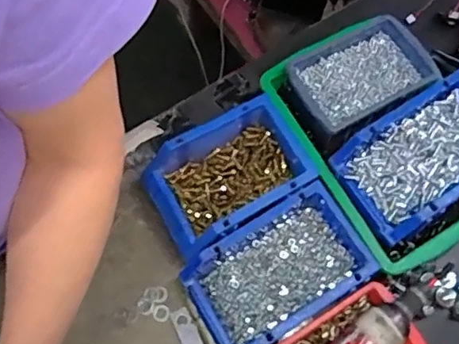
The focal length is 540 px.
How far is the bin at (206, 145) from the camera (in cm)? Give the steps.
Edge pixels: (157, 213), (289, 128)
True span ≈ 16.3 cm
Apparent span = √((289 − 157)² + (213 − 128)²) = 157 px
Depth = focal length × true span ÷ apparent span = 540 × 16.3 ÷ 157 = 56.1 cm
